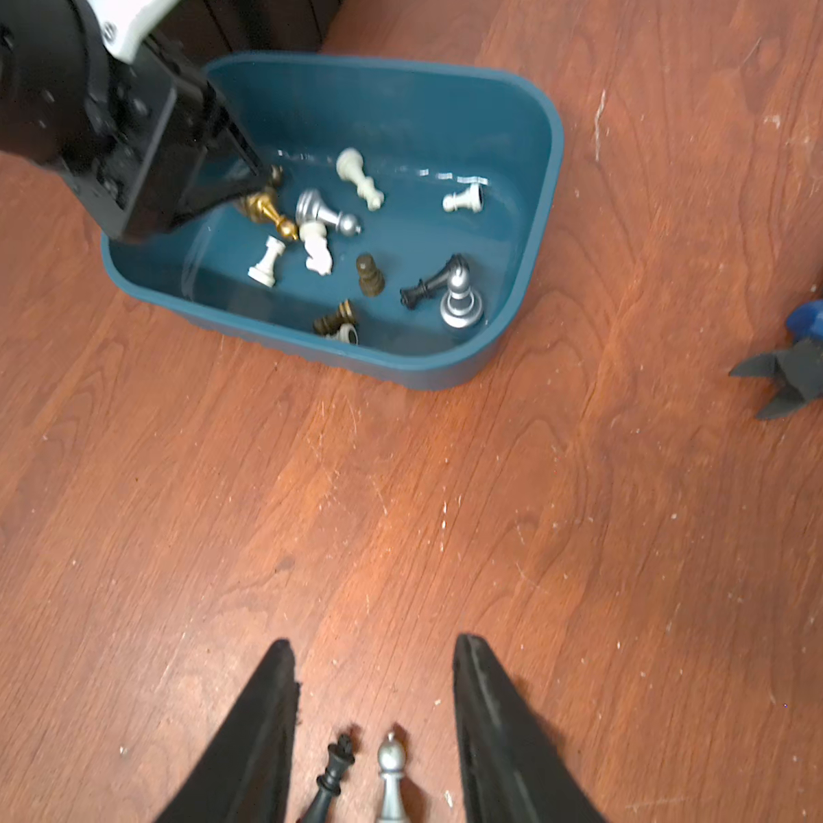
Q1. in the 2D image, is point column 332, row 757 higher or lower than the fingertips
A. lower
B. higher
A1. A

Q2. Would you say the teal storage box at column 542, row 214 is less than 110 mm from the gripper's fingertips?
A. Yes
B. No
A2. B

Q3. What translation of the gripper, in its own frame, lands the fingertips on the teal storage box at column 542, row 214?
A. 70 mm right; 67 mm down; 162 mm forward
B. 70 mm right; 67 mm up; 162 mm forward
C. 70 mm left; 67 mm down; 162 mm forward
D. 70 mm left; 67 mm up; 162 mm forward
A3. B

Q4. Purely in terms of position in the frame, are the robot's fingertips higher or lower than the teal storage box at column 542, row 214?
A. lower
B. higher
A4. A

